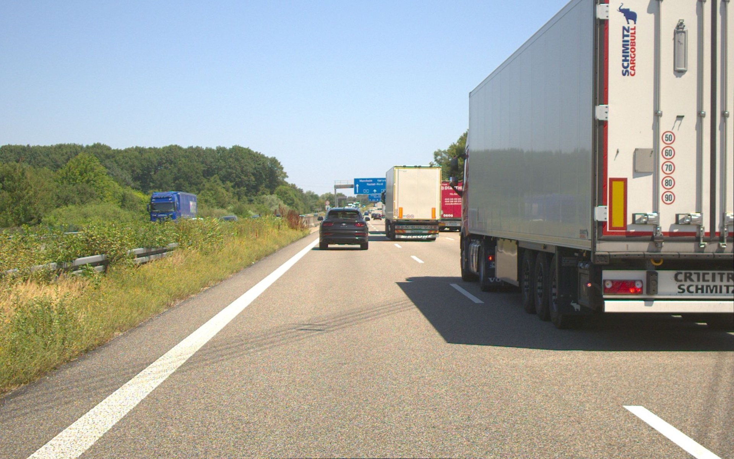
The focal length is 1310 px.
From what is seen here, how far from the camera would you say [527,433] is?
9198 millimetres

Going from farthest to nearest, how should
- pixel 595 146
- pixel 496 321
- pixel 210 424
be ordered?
1. pixel 496 321
2. pixel 595 146
3. pixel 210 424

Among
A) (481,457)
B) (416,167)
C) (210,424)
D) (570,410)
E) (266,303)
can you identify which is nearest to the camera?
(481,457)

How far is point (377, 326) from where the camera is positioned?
17.6 metres

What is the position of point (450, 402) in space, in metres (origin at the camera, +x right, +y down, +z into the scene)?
(0.70, 1.45, 10.71)

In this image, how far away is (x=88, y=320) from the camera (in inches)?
569

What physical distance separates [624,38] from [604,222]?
2.06 metres

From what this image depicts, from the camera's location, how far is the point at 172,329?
17.1 meters

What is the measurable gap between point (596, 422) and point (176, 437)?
3.06 metres

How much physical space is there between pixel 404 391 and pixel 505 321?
7.30m

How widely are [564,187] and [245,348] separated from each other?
4.71 metres

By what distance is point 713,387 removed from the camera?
11.8m

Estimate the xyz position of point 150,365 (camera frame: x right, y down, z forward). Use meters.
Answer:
(-2.14, 1.40, 13.15)

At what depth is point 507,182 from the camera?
22.8 m

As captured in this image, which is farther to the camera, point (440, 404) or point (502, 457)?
point (440, 404)

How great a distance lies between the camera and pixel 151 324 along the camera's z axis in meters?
17.8

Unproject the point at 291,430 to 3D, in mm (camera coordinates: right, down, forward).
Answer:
(-520, 1448, 9292)

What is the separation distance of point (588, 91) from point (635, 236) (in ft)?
9.84

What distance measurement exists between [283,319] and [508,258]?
6123 mm

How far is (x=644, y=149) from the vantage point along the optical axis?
1308cm

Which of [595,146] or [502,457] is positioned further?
[595,146]

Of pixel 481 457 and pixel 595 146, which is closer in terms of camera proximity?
pixel 481 457

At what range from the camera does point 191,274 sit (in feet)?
87.0
